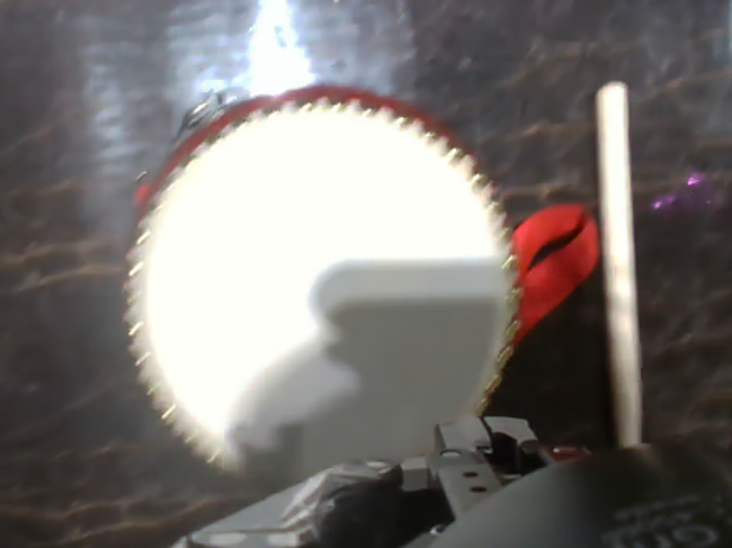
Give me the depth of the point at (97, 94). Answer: I'd estimate 0.378 m.
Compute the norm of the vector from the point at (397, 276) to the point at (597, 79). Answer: Roughly 0.195 m in a straight line.
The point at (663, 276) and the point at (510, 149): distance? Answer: Somewhere around 0.120 m.
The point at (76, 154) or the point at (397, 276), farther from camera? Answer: the point at (76, 154)
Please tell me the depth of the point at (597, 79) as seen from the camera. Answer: Depth: 0.401 m.
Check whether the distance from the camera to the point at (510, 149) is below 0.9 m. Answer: Yes.
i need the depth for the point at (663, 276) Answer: 0.421 m or so.
